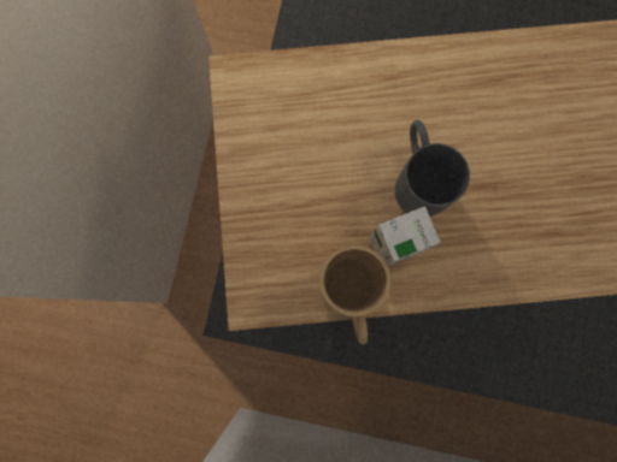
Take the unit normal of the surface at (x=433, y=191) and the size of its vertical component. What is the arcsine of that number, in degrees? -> 90
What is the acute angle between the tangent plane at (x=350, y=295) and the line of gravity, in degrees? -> 90
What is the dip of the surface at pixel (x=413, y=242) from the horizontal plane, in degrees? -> 0
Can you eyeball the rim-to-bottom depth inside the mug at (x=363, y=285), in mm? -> 86
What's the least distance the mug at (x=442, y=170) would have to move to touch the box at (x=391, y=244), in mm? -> 6
